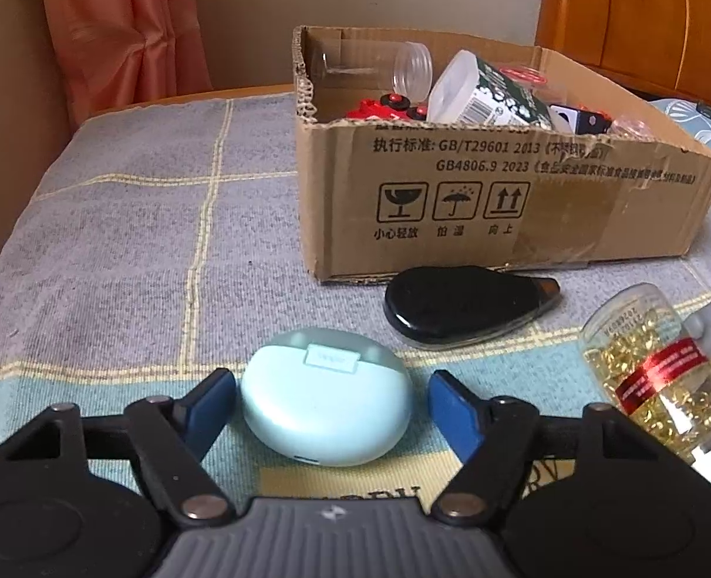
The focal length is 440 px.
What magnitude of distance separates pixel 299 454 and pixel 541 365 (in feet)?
0.360

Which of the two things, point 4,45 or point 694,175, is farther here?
point 4,45

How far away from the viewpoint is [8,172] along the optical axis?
0.436 metres

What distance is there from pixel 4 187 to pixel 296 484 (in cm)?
56.8

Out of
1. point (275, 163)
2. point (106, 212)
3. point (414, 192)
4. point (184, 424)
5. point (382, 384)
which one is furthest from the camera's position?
point (275, 163)

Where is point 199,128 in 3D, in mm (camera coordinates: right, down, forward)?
(-125, -129, 319)

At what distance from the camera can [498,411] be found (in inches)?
4.02

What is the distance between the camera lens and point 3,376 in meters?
0.144

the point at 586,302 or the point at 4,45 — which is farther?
the point at 4,45

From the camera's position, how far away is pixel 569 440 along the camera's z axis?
86 mm

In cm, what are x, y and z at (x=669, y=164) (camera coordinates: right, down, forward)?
(16.6, -6.3, 17.9)

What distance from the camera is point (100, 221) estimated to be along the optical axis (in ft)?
0.739

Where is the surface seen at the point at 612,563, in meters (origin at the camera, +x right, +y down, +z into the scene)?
(0.035, 0.037, 0.042)

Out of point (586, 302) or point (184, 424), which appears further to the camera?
point (586, 302)

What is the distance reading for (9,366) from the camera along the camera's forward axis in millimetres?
148

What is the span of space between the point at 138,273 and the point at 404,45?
28.3cm

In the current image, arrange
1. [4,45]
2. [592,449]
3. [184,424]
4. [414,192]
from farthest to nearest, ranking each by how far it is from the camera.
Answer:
1. [4,45]
2. [414,192]
3. [184,424]
4. [592,449]

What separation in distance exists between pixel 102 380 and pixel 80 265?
0.256ft

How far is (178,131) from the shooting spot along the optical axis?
0.314m

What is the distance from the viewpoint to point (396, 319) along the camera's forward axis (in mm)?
178

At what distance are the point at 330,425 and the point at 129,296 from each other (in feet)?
0.397

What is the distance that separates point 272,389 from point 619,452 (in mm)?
104

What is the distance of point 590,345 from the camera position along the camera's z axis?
162 mm
